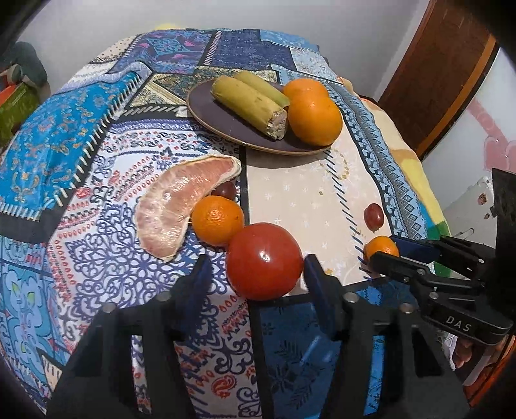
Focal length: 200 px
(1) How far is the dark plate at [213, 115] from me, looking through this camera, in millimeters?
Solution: 206
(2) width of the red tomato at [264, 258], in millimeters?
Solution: 45
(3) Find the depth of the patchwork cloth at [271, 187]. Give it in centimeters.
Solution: 18.3
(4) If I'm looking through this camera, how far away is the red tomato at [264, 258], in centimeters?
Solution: 10.5
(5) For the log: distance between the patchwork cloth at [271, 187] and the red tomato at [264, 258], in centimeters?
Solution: 9.2
